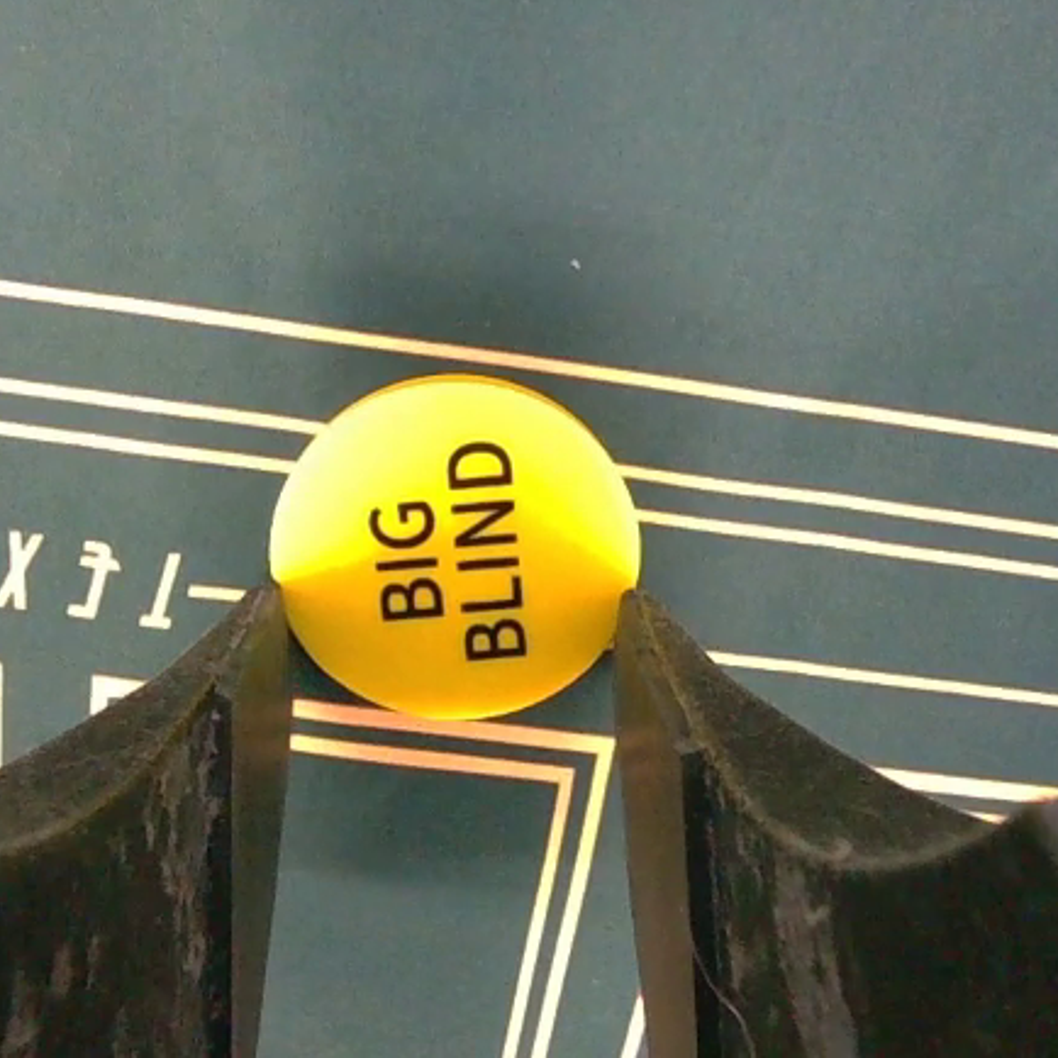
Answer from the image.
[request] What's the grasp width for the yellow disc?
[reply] 0.048 metres
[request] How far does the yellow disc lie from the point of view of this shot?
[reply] 0.138 metres
